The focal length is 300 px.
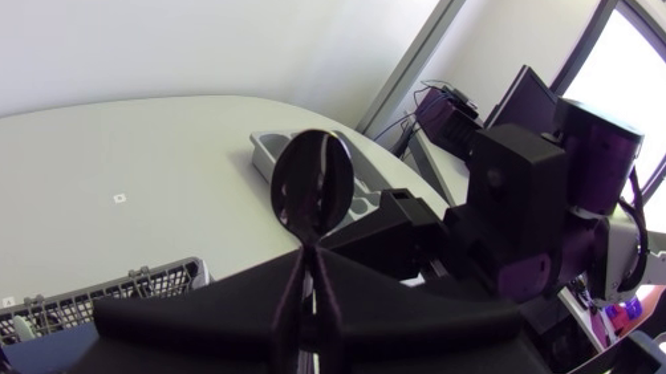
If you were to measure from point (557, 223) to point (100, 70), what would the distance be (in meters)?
0.69

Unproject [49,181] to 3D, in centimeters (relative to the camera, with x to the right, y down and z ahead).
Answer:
(-41.3, -0.5, 29.4)

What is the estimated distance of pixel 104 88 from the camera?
0.46 meters

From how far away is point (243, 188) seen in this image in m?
0.51

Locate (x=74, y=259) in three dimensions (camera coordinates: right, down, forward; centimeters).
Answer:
(-31.3, 9.3, 26.0)

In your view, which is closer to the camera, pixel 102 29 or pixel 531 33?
pixel 102 29

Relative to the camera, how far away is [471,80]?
187.5 centimetres

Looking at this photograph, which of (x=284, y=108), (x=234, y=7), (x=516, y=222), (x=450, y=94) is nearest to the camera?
(x=516, y=222)

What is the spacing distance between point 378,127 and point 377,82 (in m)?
0.41

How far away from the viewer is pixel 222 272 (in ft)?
1.23

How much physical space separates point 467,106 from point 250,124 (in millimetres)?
1021

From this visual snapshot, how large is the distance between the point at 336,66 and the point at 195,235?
796 millimetres

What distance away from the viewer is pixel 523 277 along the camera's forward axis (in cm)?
12.0

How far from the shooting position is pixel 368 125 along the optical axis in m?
0.97

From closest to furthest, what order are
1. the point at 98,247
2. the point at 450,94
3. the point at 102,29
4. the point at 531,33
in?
the point at 98,247 → the point at 102,29 → the point at 450,94 → the point at 531,33

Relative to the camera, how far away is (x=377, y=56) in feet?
3.67

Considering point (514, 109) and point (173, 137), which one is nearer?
point (173, 137)

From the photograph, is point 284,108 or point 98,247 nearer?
point 98,247

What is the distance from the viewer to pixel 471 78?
1873mm

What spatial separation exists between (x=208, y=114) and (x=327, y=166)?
0.60m

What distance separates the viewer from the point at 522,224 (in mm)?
109

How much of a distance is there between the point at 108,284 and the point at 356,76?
1.10 meters

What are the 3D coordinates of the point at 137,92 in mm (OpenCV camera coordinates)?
(-424, -207, 532)
